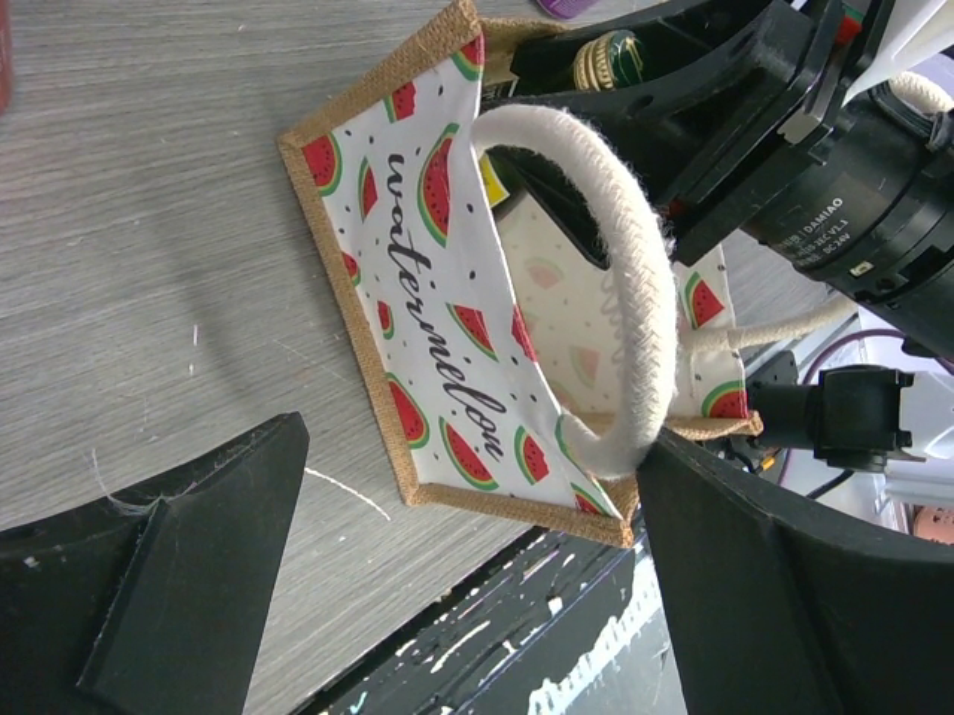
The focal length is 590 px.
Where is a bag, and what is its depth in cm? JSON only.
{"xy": [479, 432], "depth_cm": 27.8}
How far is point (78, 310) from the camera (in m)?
0.25
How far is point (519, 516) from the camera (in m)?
0.28
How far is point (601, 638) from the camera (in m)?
0.45
